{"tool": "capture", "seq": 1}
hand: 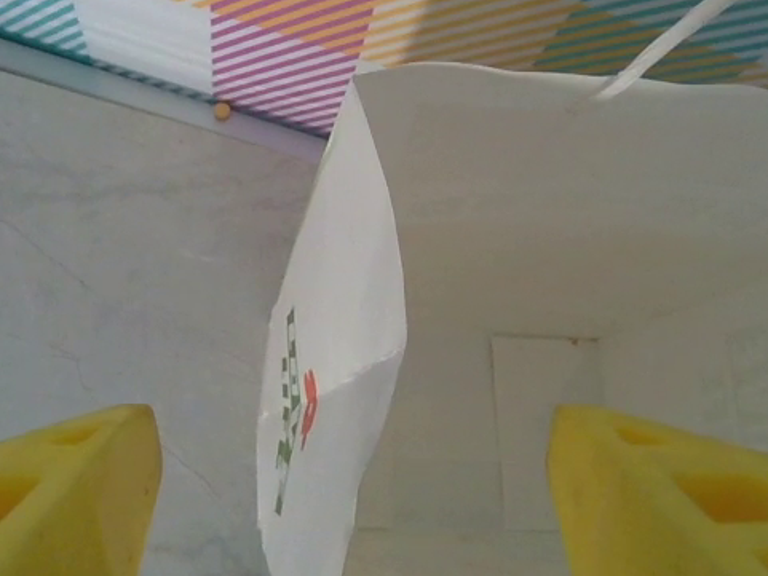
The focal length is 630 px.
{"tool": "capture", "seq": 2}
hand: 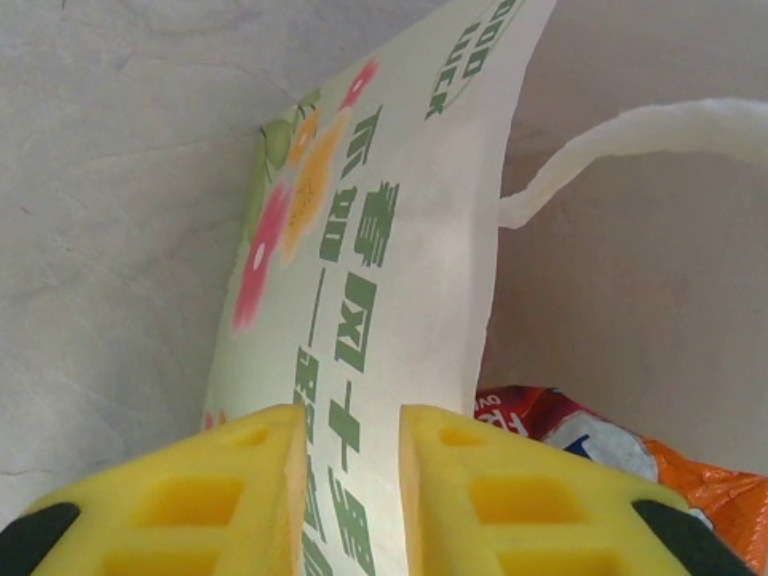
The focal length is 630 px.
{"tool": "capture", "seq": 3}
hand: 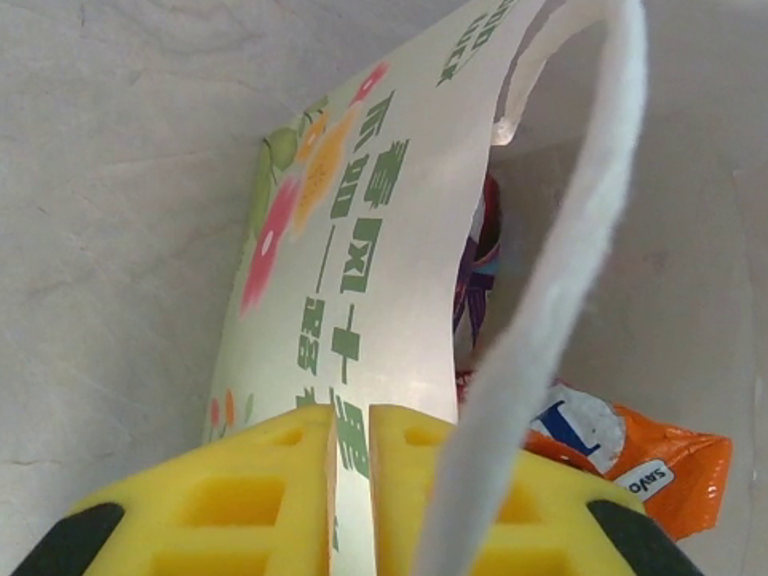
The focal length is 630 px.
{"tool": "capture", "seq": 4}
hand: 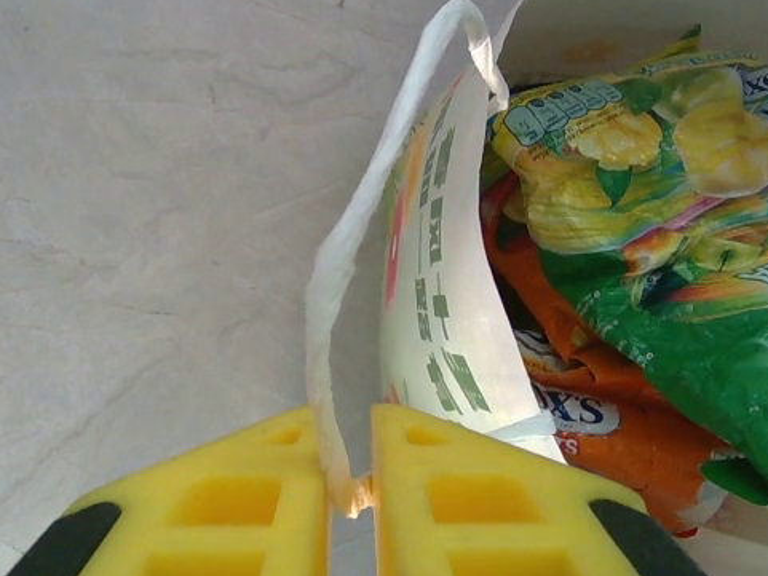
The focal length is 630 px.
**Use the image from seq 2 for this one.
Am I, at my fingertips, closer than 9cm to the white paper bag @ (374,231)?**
Yes.

